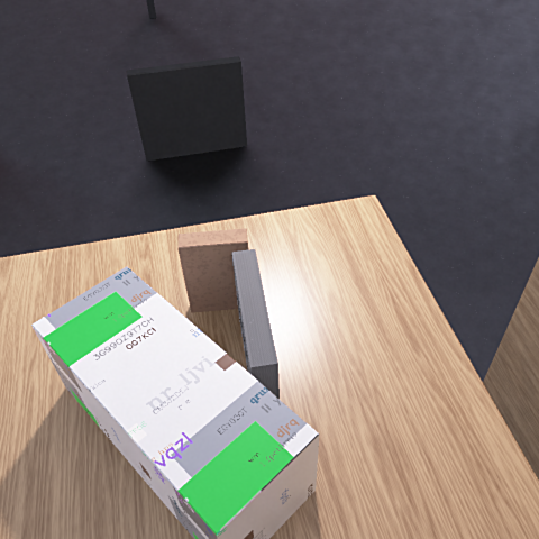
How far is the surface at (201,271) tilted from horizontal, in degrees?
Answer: ~90°
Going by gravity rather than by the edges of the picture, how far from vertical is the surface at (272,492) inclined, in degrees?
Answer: ~0°
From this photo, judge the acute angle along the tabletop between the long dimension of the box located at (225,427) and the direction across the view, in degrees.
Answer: ~46°
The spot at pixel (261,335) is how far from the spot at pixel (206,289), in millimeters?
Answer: ~129mm
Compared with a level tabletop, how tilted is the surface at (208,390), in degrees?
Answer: ~0°
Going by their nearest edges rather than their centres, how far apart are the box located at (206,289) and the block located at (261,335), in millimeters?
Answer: ~5mm
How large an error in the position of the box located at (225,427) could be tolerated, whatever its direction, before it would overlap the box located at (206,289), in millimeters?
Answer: ~47mm
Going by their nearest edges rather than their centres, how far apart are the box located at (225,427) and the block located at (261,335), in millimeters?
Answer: ~6mm
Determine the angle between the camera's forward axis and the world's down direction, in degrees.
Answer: ~44°
